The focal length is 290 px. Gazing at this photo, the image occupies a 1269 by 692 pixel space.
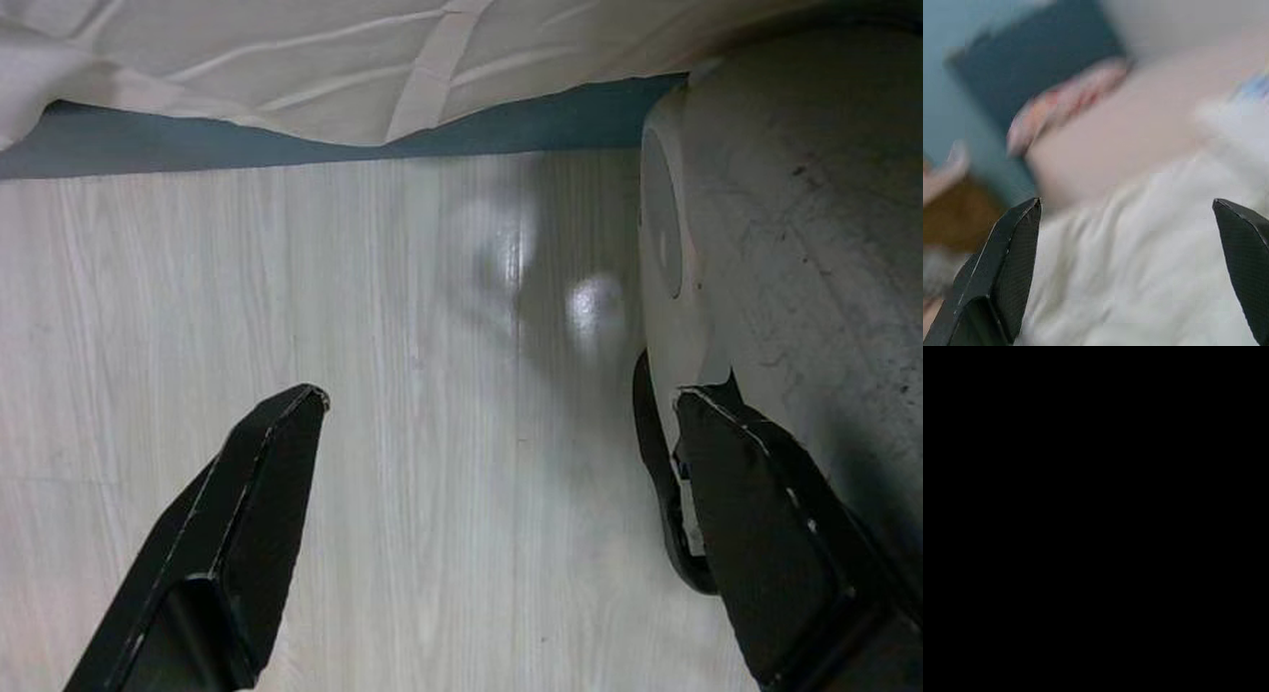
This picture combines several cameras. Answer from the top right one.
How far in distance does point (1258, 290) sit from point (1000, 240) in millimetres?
73

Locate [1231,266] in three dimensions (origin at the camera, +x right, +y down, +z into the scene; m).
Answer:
(0.046, 0.032, 0.097)

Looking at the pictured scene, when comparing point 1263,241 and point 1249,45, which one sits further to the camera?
point 1249,45

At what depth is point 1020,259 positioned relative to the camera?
86 mm

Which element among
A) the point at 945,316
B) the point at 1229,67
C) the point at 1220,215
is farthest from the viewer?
the point at 1229,67

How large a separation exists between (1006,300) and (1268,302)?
6.8 centimetres

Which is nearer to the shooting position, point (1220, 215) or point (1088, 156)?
point (1220, 215)

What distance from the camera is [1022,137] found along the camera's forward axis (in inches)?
41.22

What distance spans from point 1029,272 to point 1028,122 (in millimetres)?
1003

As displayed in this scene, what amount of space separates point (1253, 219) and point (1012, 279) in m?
0.073

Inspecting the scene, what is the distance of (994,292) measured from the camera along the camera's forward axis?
0.068 m

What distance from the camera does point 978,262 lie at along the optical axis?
0.074m

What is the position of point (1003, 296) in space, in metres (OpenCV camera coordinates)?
(-0.023, 0.031, 0.073)

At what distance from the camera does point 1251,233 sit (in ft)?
0.281

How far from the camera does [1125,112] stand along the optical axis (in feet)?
2.879

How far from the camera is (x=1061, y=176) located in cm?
83.3

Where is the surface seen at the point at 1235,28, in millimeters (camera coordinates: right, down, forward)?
(425, -440, 866)

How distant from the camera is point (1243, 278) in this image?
0.088m

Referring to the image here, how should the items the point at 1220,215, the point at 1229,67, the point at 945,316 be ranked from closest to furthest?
1. the point at 945,316
2. the point at 1220,215
3. the point at 1229,67

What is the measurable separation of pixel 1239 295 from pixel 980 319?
7.6 cm

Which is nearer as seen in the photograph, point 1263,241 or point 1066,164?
point 1263,241

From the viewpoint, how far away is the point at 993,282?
0.069m

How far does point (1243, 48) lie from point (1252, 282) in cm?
93.0
